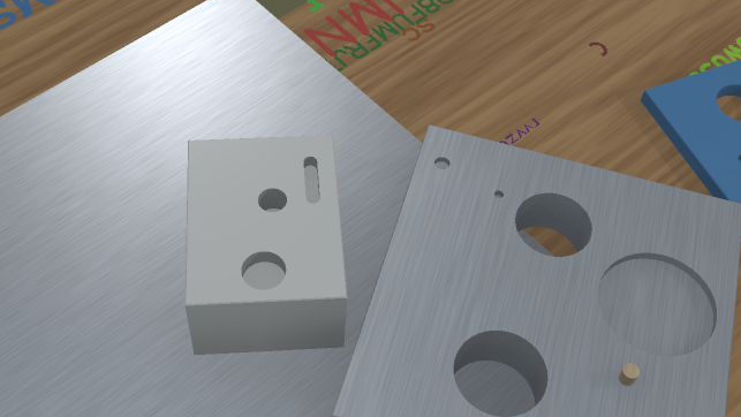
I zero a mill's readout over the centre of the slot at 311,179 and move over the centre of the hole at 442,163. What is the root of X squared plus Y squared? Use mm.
65
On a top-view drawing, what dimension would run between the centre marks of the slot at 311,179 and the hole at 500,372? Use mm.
116
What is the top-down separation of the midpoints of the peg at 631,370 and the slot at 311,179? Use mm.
157
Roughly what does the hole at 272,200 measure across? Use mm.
13
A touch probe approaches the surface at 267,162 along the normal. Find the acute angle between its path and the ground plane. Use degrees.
90
